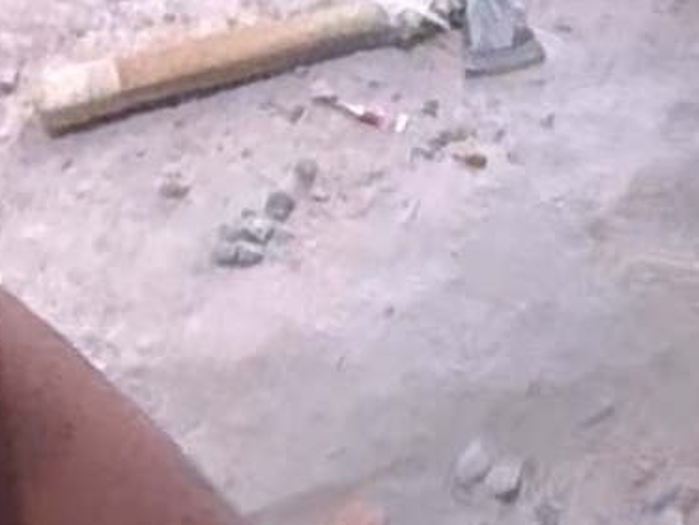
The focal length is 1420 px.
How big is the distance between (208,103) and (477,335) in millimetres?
239

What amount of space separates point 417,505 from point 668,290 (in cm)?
17.6

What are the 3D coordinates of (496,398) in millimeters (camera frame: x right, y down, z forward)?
(73, 68, 704)

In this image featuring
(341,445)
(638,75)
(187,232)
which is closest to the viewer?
(341,445)

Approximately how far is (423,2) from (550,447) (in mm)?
327

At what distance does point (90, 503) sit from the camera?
308 mm

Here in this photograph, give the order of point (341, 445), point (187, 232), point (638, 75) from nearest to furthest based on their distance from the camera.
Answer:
point (341, 445) < point (187, 232) < point (638, 75)

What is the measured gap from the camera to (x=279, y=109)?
33.37 inches

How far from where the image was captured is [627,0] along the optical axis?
35.90 inches

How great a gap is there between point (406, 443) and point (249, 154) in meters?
0.215

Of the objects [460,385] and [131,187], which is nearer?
[460,385]

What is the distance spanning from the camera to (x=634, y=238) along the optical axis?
756 millimetres

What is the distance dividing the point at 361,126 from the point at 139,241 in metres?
0.153

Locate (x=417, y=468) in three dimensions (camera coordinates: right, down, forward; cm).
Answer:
(3.3, 10.0, 68.5)

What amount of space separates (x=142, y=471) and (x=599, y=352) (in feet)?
1.423

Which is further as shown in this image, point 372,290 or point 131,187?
point 131,187

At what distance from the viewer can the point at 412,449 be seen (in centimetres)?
68.7

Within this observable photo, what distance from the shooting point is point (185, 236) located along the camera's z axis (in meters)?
0.772

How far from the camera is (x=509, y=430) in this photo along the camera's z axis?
27.49 inches

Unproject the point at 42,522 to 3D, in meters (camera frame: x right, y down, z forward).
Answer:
(-0.066, 0.056, 0.303)

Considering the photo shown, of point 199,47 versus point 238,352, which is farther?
point 199,47

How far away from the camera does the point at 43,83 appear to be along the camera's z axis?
0.859m

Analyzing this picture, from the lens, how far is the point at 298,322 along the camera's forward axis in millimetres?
720
